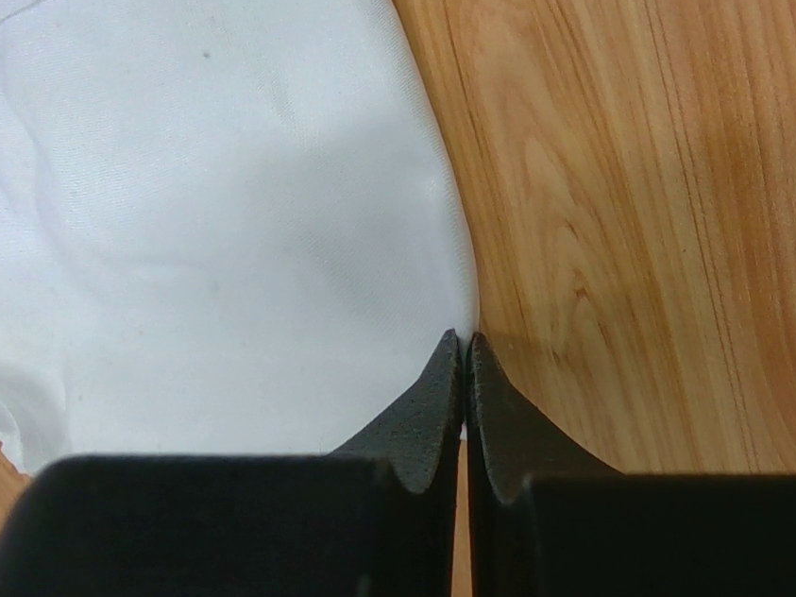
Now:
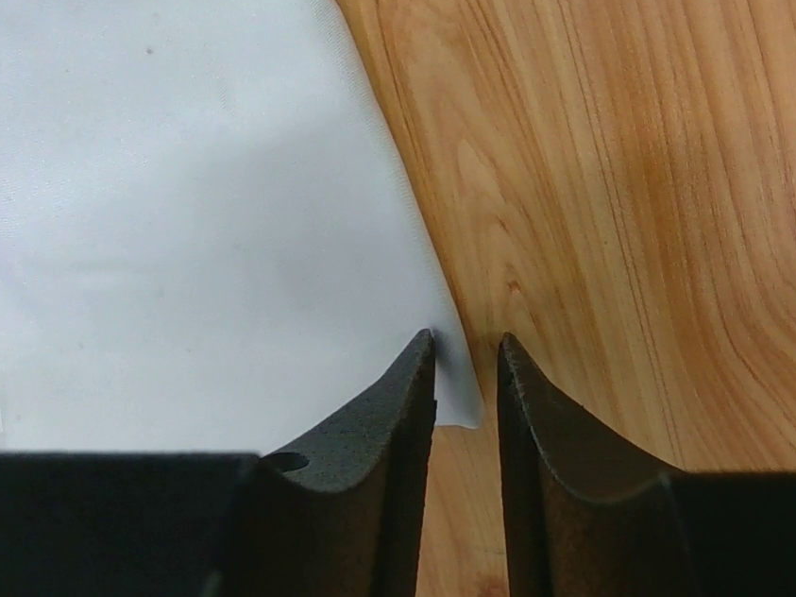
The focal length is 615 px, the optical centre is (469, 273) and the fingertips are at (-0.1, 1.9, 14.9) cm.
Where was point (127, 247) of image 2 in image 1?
[183, 244]
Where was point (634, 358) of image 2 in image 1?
[712, 377]
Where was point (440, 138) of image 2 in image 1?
[507, 134]
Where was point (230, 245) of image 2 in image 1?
[280, 247]
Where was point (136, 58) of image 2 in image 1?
[193, 61]
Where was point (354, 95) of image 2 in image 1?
[407, 99]
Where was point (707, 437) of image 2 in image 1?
[792, 467]
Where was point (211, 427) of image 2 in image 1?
[268, 422]
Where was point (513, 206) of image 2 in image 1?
[583, 208]
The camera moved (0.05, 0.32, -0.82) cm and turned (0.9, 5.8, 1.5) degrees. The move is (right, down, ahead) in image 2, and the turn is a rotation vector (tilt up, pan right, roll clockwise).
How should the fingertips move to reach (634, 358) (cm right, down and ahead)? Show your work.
In image 1: (712, 377)
Lens distortion: small
With the camera's turn undone = (712, 377) rotated by (-0.9, -5.8, -1.5) degrees = (646, 378)
Disparity in y = 378 - 358 = 20 px
Pixels from centre = 378 - 273 = 105 px
Depth = (focal length * move down - pixels from centre * move ahead) / disparity = (615 * 0.32 - 105 * (-0.82)) / 20 = (196.8 - (-86.1)) / 20 = 282.9 / 20 = 14.1 cm
Right of the camera = (x - centre x) * depth / focal length = (634 - 469) * 14.1 / 615 = 3.8 cm
Down from the camera = (y - centre y) * depth / focal length = (358 - 273) * 14.1 / 615 = 1.9 cm
From the fingertips = (right, down, depth) - fingertips = (3.8, 1.9, 14.1) - (-0.1, 1.9, 14.9) = (3.9, 0.0, -0.8) cm
Between the fingers? maybe
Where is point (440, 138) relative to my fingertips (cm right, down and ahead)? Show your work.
In image 1: (507, 134)
Lens distortion: small
With the camera's turn undone = (507, 134) rotated by (-0.9, -5.8, -1.5) degrees = (441, 144)
Disparity in y = 144 - 138 = 6 px, too small to triangulate
Estimated depth: about 14.0 cm
Right of the camera = (x - centre x) * depth / focal length = (440 - 469) * 14.0 / 615 = -0.7 cm
Down from the camera = (y - centre y) * depth / focal length = (138 - 273) * 14.0 / 615 = -3.1 cm
From the fingertips = (right, down, depth) - fingertips = (-0.7, -3.1, 14.0) - (-0.1, 1.9, 14.9) = (-0.6, -5.0, -0.9) cm
Between the fingers? no
